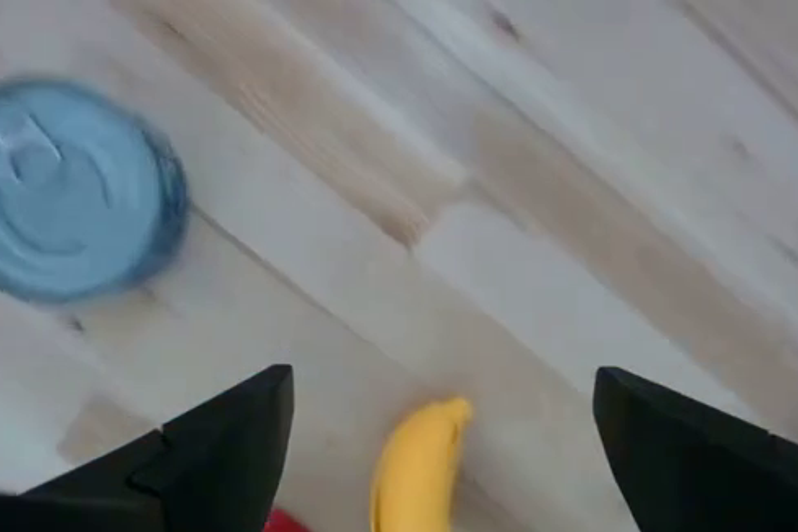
Relative to the gripper, is the silver-topped can located at [59, 178] positioned on the left or the right in this image?
[A] left
[B] right
[A]

For the silver-topped can located at [59, 178], the stationary target, which direction must the banana located at [415, 478] be moved horizontally in the image?
[A] right
[B] left
[B]

I need the gripper to get away from the silver-topped can located at [59, 178]. In the image, should it go down or up?
[A] down
[B] up
[A]

